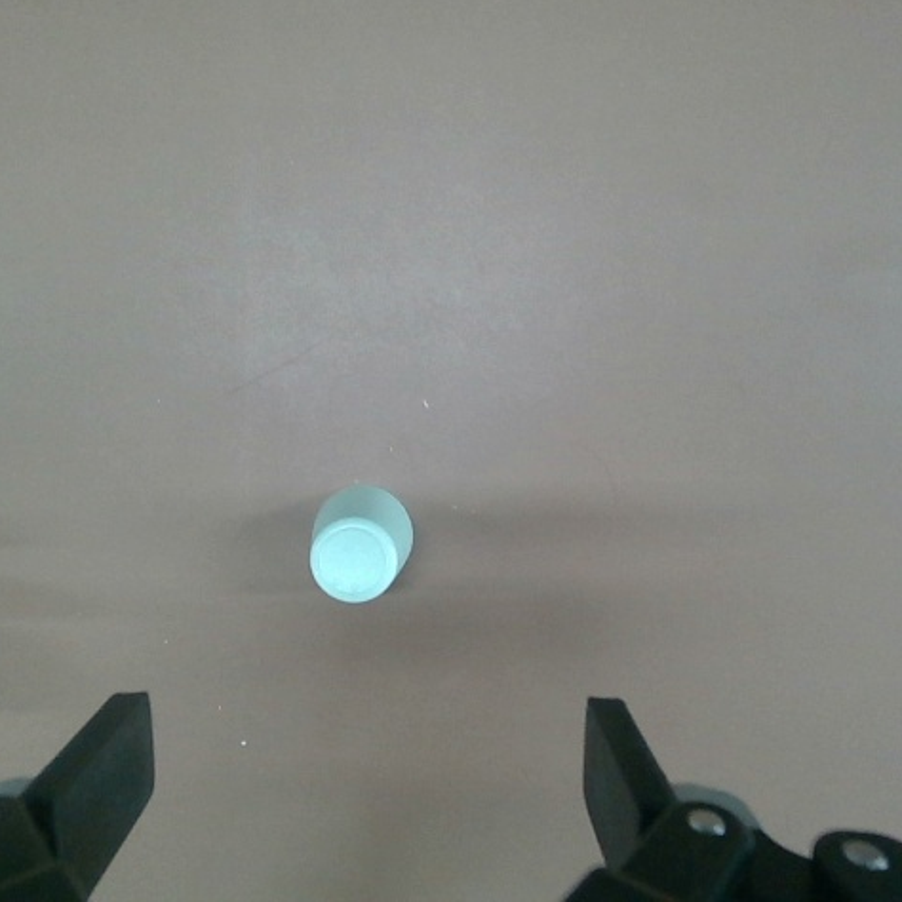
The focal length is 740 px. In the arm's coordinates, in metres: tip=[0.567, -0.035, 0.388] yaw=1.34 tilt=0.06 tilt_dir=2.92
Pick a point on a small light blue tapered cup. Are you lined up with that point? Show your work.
Small light blue tapered cup: at (364, 526)
Spot straight below the gripper: (406, 498)
Gap right in the picture ≈ -0.025 m
Gap up in the picture ≈ -0.007 m
Picture right, in the arm's axes = (cos(yaw), sin(yaw)) = (cos(1.34), sin(1.34)) = (0.229, 0.973)
Picture up, in the arm's axes = (-sin(yaw), cos(yaw)) = (-0.973, 0.229)
Move = gap right * picture right + gap up * picture up = -0.025 * (0.229, 0.973) + (-0.007) * (-0.973, 0.229) = (0.001, -0.026) m
Goal = tip + move = (0.567, -0.035) + (0.001, -0.026) = (0.568, -0.061) m
Length of the move = sqrt(0.001^2 + (-0.026)^2) = 0.026 m
Lined up (within 0.02 m)? 0.026 >= 0.02, so no
